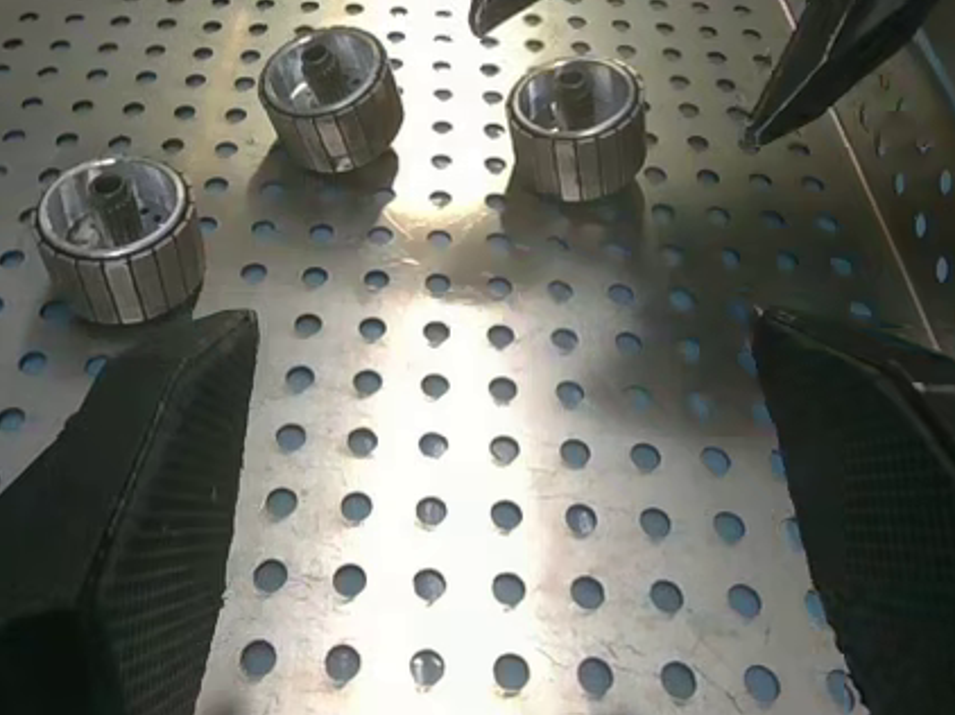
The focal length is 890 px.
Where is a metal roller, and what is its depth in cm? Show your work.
Location: (116, 222)
Opposite edges: (43, 259), (197, 221)
Size in pixels = √((197 - 43)² + (259 - 221)²) = 159 px
Physical size ≈ 3.4 cm
Distance = focal length · physical size / size in pixels = 890 · 3.4 / 159 = 19.0 cm
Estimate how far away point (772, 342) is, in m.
0.100
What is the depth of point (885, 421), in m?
0.076
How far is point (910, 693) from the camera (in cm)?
7.2
